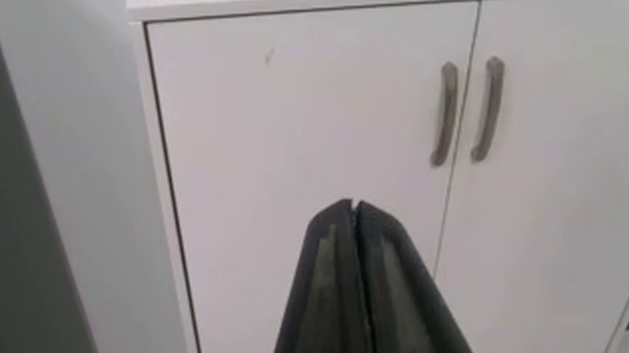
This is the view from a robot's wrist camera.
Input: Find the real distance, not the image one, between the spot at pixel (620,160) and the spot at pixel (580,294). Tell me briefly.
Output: 177mm
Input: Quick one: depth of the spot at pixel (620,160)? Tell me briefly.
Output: Its depth is about 616mm.
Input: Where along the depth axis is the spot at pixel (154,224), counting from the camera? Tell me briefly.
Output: 867mm.
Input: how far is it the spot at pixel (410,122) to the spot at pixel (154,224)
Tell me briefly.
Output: Roughly 446mm.
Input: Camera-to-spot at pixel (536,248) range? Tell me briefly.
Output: Looks like 661mm.
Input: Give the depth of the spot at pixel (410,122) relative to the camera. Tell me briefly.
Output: Somewhere near 549mm.
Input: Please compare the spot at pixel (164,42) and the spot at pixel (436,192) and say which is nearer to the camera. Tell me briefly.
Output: The spot at pixel (164,42) is in front.
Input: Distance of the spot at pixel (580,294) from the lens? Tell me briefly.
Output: The camera is 717mm from the spot at pixel (580,294).
